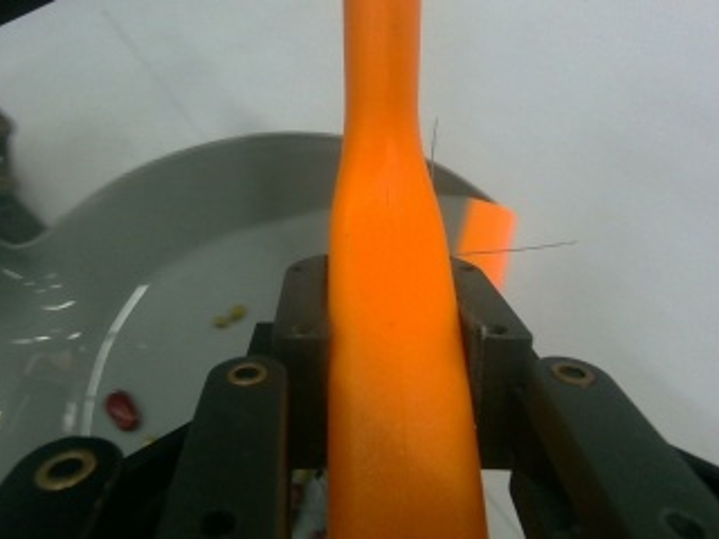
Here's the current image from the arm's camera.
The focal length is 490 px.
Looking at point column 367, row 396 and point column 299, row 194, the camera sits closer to point column 367, row 396.
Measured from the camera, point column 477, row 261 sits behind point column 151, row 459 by 0.110m.
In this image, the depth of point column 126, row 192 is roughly 0.172m.
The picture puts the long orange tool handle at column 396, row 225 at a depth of 0.095m.
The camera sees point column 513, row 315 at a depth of 0.083m.
